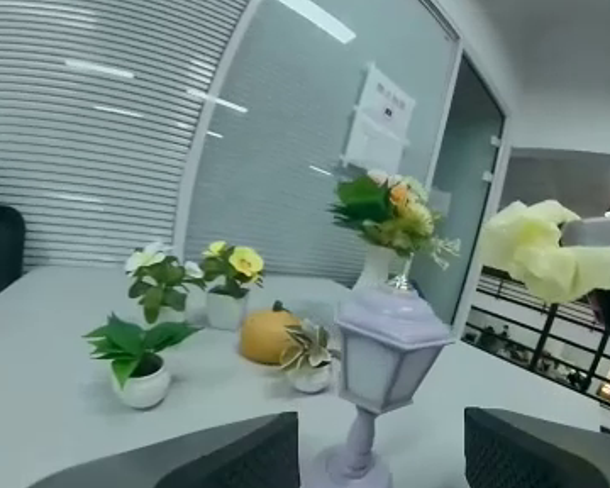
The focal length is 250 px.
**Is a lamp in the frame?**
yes

